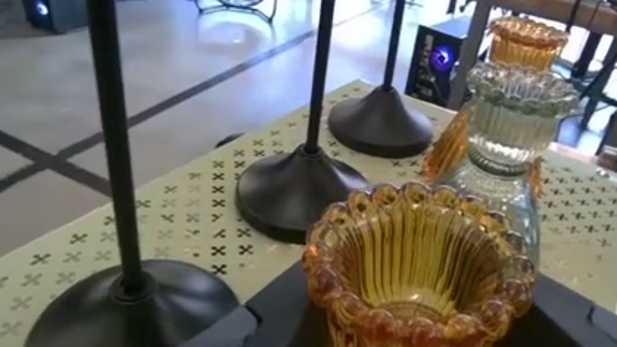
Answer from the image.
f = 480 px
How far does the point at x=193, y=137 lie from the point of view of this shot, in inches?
87.4 inches

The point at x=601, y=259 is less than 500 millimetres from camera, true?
yep

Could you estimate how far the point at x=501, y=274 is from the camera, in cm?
8.3 centimetres

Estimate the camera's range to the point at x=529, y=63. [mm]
223 millimetres

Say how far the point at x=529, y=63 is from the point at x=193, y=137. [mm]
2093 millimetres

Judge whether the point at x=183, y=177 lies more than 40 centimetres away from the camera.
nope

